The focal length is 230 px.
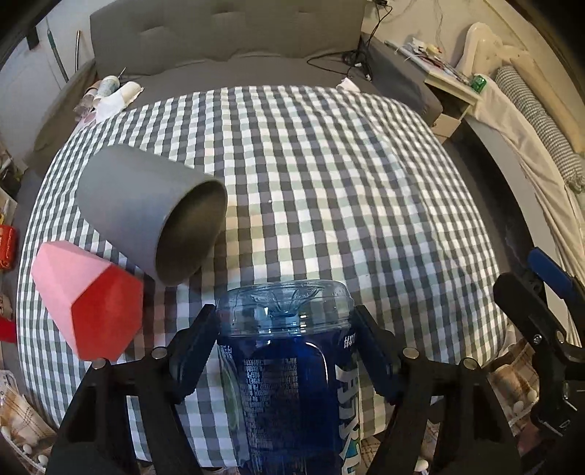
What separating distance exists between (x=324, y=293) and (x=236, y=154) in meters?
0.160

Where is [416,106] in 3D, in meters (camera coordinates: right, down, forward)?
(0.433, -0.472, 0.532)

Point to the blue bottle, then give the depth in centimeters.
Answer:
[293, 380], 7.6 centimeters

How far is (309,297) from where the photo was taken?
0.093 meters

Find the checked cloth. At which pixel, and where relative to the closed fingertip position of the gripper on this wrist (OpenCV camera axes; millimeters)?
[347,190], offset (57, -88, 60)

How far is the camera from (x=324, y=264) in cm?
16.5

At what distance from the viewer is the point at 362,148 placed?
0.218 meters

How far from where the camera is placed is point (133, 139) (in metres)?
0.194

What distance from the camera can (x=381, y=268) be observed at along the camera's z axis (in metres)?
0.168

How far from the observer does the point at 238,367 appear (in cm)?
8.1

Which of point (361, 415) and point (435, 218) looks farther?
point (435, 218)

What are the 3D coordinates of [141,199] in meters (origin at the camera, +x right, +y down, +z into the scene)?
(-0.072, -0.026, 0.095)

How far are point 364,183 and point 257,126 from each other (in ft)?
0.406

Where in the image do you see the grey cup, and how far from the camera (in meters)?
[150, 216], 0.093 meters

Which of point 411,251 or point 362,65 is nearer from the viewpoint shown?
point 411,251

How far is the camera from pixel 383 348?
7.8 centimetres

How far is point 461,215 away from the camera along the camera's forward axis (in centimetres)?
20.4

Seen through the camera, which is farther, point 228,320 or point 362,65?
point 362,65

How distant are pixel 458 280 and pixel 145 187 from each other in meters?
0.264

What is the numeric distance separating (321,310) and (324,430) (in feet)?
0.175
